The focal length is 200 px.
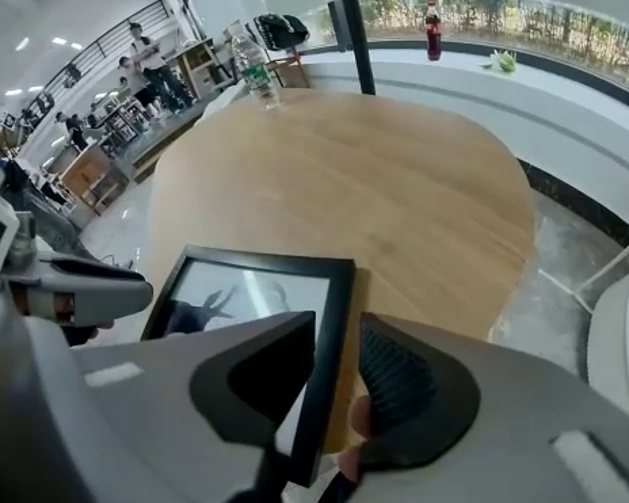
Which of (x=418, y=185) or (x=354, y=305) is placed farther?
(x=418, y=185)

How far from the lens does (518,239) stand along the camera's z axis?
0.414 ft

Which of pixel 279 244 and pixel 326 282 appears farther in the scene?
pixel 279 244

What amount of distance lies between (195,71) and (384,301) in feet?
11.74

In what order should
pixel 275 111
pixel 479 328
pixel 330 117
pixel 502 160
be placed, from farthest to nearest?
pixel 275 111 → pixel 330 117 → pixel 502 160 → pixel 479 328

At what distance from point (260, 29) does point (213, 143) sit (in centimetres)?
99.5

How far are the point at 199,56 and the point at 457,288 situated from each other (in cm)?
371.0

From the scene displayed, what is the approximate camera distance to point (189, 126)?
2180mm

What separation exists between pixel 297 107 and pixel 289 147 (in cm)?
18.3

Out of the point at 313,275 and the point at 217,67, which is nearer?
the point at 313,275

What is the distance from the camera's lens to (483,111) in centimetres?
48.4

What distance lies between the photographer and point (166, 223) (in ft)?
1.02

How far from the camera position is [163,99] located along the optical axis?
2.27 meters

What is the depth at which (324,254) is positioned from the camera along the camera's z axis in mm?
187

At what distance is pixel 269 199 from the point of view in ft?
0.82

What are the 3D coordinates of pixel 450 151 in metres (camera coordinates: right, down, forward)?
(0.164, -0.116, 0.193)

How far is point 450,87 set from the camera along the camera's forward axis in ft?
1.68

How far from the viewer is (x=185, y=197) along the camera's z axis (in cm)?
33.5

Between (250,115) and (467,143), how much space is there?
529 mm

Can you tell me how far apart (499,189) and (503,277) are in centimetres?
9.6

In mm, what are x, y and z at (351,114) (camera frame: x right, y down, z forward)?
(63, -240, 303)

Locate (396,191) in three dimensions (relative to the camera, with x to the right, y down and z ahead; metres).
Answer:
(0.084, -0.060, 0.192)

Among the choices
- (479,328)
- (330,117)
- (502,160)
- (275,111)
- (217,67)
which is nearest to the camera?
(479,328)
